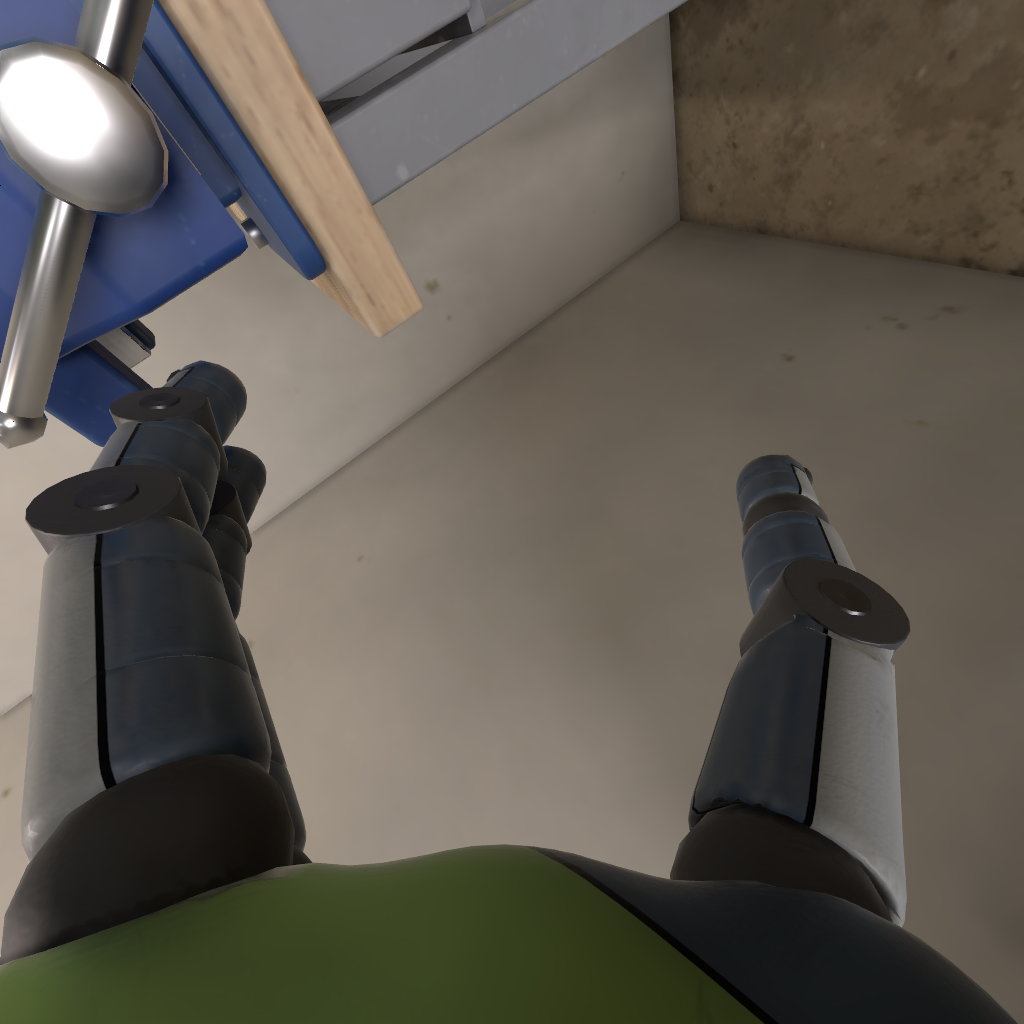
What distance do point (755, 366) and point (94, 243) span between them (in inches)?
33.61

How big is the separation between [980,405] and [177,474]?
866 mm

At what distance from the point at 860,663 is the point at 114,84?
0.581 ft

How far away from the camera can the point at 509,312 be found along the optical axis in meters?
1.024

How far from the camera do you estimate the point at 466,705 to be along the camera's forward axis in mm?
601

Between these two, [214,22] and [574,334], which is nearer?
[214,22]

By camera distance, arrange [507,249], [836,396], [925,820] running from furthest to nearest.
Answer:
1. [507,249]
2. [836,396]
3. [925,820]

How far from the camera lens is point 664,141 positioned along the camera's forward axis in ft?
3.276

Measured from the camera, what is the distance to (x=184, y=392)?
9.5 centimetres

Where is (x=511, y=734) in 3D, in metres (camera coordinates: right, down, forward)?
(-0.001, 0.273, 0.561)

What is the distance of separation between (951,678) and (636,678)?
0.995ft

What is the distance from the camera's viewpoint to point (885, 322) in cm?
73.5

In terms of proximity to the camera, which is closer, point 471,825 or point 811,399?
point 471,825

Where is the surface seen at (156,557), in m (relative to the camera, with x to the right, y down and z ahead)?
(-0.045, 0.006, 0.057)

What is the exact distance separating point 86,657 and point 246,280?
884mm

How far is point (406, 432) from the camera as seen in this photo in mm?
1006

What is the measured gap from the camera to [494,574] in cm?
70.7

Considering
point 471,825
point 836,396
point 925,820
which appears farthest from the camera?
point 836,396

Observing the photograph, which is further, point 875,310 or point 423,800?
point 875,310

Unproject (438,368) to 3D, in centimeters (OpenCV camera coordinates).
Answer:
(-16.2, -31.6, 100.5)

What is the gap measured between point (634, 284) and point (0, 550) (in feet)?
4.273

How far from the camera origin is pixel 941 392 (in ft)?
2.073

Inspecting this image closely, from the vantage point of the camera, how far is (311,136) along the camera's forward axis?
217 mm
